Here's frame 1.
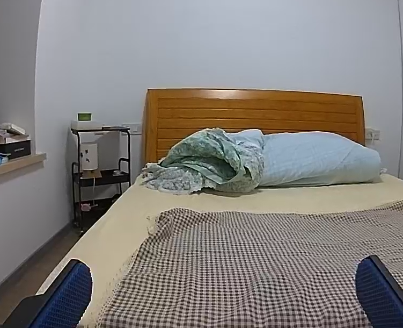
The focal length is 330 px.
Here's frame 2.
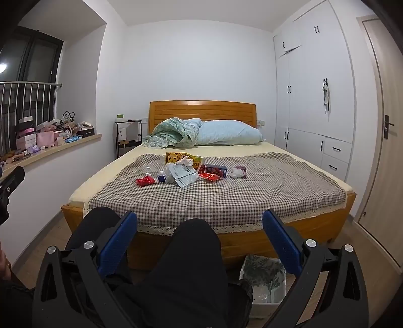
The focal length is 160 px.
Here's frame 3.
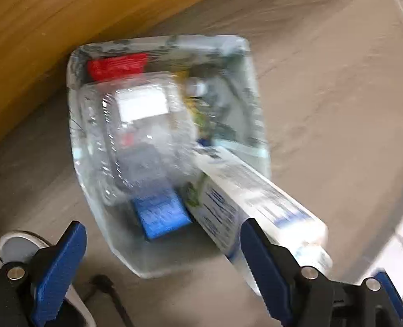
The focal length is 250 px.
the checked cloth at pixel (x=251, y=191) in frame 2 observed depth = 2.2 ft
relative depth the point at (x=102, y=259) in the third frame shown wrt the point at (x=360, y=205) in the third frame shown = -0.7 ft
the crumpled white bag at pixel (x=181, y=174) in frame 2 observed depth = 2.4 ft
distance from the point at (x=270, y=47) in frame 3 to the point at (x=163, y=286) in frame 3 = 2.0 ft
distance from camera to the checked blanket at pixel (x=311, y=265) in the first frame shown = 2.6 ft
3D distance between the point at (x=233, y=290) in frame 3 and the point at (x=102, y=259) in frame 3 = 1.1 ft
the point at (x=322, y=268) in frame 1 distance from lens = 2.5 ft
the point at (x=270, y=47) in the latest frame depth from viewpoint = 1.7 ft
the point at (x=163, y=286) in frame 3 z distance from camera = 1.7 ft
